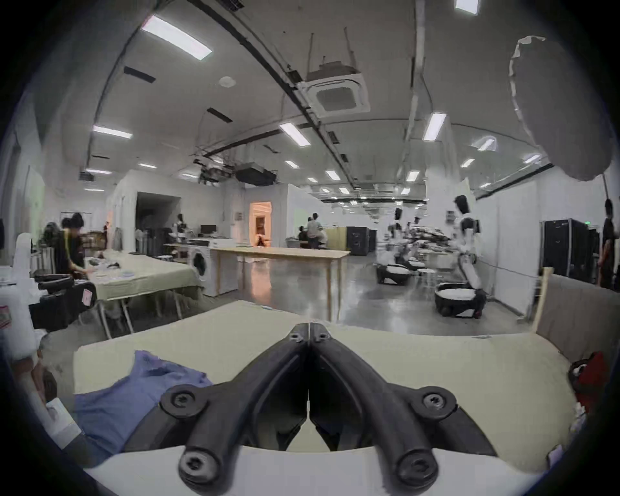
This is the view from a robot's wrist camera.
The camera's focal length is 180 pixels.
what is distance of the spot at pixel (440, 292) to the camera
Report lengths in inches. 76.4 in.
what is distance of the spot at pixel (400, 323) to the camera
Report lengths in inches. 71.1 in.
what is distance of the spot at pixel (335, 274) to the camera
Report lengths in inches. 184.6 in.
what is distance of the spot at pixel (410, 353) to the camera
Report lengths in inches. 24.5 in.
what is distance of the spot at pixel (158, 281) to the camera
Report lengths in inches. 50.2 in.
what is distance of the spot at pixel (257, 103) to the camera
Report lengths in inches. 174.9 in.
